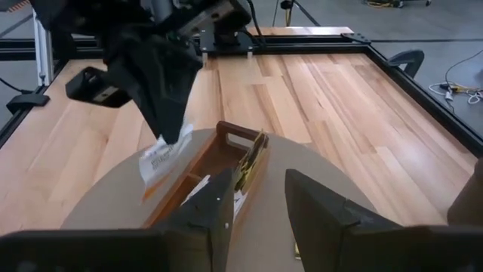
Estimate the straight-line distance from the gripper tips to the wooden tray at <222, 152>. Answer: 22.3 centimetres
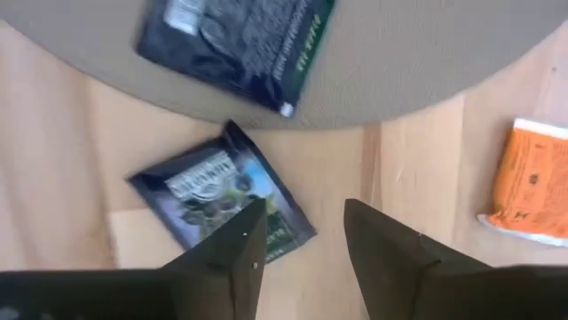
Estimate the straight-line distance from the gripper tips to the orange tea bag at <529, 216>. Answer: 13.8 centimetres
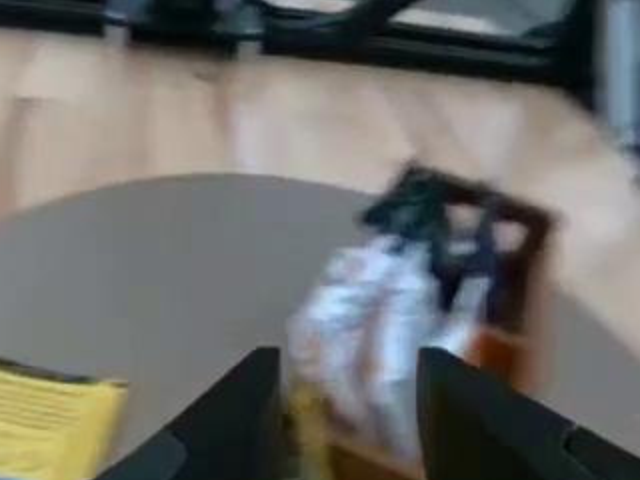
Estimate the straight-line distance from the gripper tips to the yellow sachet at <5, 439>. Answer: 16.9 centimetres
